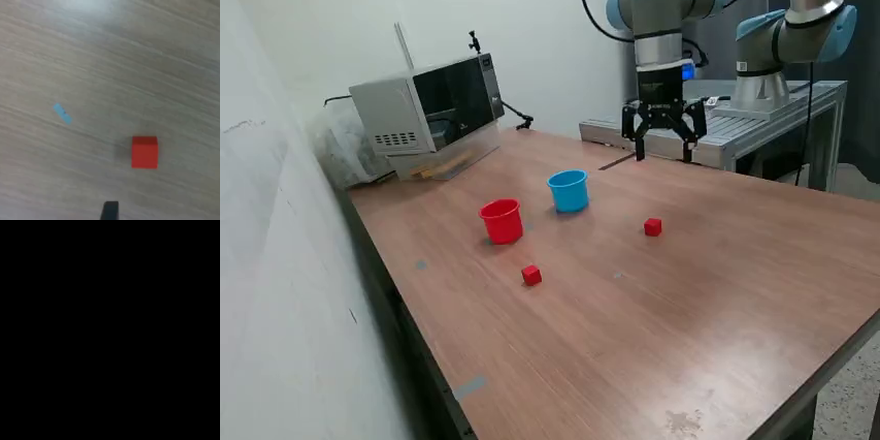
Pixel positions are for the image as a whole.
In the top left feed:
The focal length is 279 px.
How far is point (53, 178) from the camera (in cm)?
30.1
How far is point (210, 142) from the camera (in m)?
0.293
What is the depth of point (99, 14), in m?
0.266
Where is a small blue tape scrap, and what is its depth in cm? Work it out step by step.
Position in the image: (62, 114)
Edge pixels: (54, 104), (70, 122)
Span in pixels = sqrt((70 - 54)**2 + (122 - 104)**2) = 24 px
Real span ~ 2.4 cm
Depth = focal length * real span / span in pixels = 279 * 2.4 / 24 = 27.9 cm
